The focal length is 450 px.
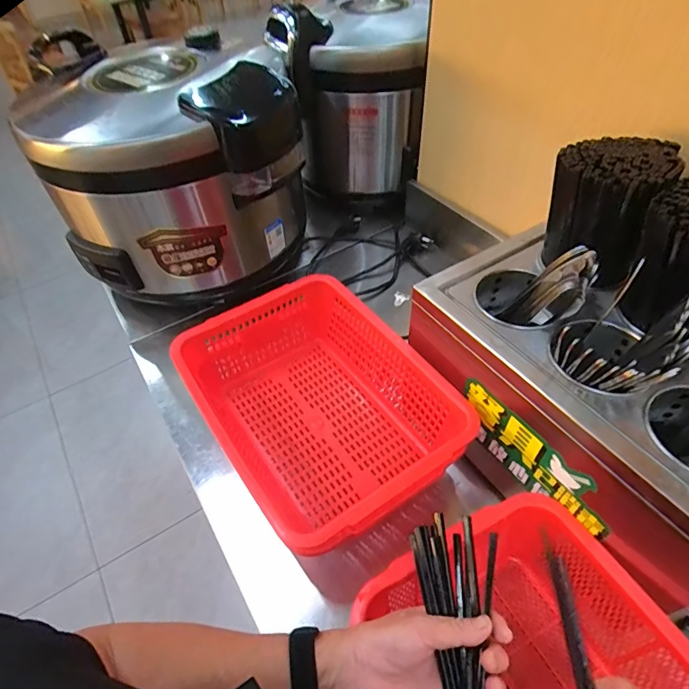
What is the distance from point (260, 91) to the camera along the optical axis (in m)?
0.766

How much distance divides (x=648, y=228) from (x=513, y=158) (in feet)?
1.274

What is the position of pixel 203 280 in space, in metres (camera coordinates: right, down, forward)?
(-0.254, -0.113, 0.802)

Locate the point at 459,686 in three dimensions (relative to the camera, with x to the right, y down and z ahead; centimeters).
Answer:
(9.3, 27.8, 34.7)

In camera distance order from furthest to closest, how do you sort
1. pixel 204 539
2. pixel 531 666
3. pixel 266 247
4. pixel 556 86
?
pixel 204 539 > pixel 266 247 > pixel 556 86 > pixel 531 666

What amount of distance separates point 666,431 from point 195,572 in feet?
4.047

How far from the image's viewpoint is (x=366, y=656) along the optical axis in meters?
0.342

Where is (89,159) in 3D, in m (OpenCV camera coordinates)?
(-0.375, -0.269, 0.664)

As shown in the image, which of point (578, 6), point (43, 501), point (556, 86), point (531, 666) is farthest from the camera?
point (43, 501)

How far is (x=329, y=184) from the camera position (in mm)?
1024

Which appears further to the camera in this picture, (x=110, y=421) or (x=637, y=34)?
(x=110, y=421)

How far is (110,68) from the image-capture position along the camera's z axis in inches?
32.54

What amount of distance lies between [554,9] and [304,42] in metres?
0.435

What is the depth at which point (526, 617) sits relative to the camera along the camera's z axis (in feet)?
1.575

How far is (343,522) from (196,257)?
52.6 cm

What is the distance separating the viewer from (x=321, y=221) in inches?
42.30

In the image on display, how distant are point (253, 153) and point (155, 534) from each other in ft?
4.200

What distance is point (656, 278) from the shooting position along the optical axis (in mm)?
449

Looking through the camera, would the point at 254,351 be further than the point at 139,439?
No

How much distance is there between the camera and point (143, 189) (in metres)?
0.666

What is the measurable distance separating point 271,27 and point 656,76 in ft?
2.225

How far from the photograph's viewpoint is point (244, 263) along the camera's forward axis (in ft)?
2.676

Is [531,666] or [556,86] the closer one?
[531,666]
